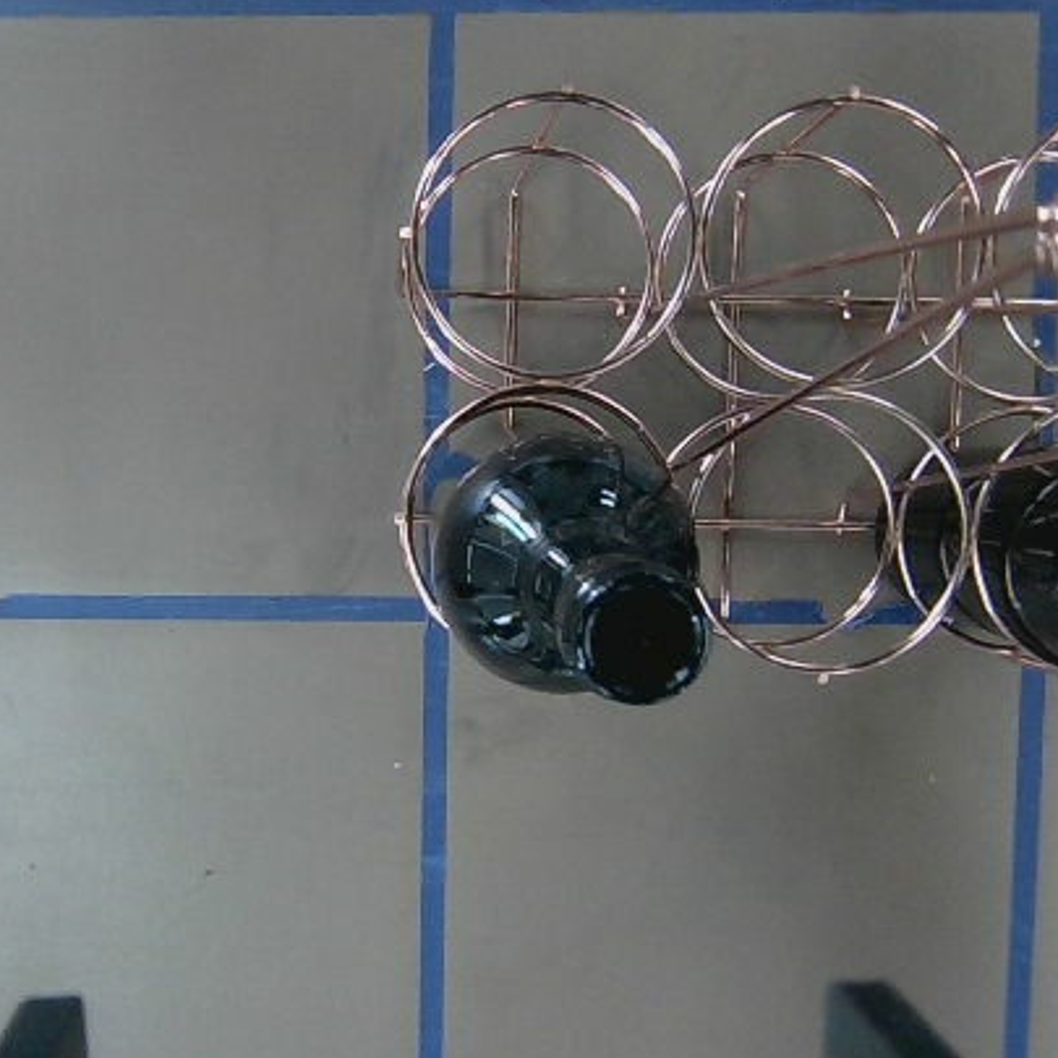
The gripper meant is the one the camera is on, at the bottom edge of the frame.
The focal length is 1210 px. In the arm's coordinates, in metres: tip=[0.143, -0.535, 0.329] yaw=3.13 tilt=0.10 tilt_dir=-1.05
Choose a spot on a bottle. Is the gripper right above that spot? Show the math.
Bottle: pixel (565, 542)
Going straight down, the gripper lands at: (433, 708)
Error right in the image ~ 0.031 m
Error up in the image ~ 0.064 m
Image right, in the arm's axes = (cos(yaw), sin(yaw)) = (cos(3.13), sin(3.13)) = (-1.000, 0.012)
Image up, in the arm's axes = (-sin(yaw), cos(yaw)) = (-0.012, -1.000)
Move = error right * image right + error up * image up = 0.031 * (-1.000, 0.012) + 0.064 * (-0.012, -1.000) = (-0.032, -0.064) m
Goal = tip + move = (0.143, -0.535) + (-0.032, -0.064) = (0.111, -0.599) m
Distance to move = sqrt((-0.032)**2 + (-0.064)**2) = 0.072 m
Lined up (within 0.02 m)? 0.072 >= 0.02, so no
